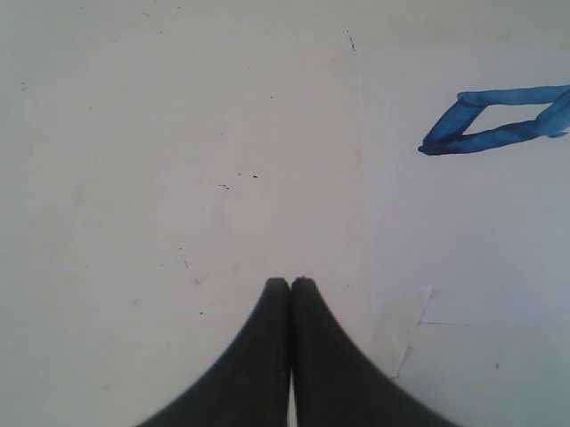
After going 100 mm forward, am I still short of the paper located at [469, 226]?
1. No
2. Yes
2. Yes
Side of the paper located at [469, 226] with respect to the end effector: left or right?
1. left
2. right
2. right
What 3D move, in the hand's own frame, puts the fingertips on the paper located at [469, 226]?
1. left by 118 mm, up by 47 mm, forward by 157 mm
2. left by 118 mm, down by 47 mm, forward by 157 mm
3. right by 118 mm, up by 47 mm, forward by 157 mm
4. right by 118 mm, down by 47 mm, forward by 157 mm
4. right by 118 mm, down by 47 mm, forward by 157 mm
